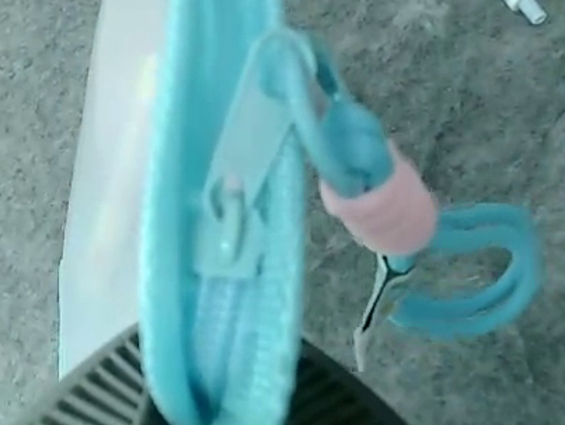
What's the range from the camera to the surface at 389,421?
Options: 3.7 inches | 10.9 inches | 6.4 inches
3.7 inches
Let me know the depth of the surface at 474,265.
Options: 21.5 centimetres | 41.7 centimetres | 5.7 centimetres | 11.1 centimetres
21.5 centimetres
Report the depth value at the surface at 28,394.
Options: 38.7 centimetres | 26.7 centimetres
26.7 centimetres
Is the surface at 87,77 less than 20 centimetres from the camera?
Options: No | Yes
No
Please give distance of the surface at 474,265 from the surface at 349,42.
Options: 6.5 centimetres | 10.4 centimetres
10.4 centimetres
